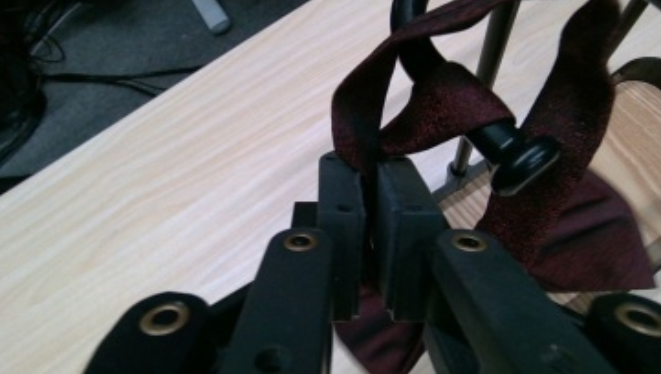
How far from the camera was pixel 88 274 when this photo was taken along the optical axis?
29.4 centimetres

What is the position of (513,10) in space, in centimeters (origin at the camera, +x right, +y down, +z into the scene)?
(5.7, -5.5, 12.1)

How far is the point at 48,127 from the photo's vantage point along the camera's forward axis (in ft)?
4.13

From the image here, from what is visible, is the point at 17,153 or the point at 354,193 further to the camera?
the point at 17,153

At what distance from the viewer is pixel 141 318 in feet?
0.20

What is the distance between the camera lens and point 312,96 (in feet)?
1.04

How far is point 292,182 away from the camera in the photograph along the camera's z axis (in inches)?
11.41

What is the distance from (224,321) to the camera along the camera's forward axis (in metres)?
0.07

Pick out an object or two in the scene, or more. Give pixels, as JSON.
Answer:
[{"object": "dark red bow tie", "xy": [530, 217]}]

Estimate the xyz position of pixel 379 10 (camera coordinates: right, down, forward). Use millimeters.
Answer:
(43, -152, 339)

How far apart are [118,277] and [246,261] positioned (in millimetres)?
98

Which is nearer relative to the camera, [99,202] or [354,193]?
[354,193]

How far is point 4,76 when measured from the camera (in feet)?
4.01

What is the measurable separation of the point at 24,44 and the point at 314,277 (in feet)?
5.78

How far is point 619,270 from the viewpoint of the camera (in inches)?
8.45

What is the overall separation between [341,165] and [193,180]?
22.8cm

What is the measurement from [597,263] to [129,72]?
1396 mm

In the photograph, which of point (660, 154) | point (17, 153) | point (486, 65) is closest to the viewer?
point (486, 65)
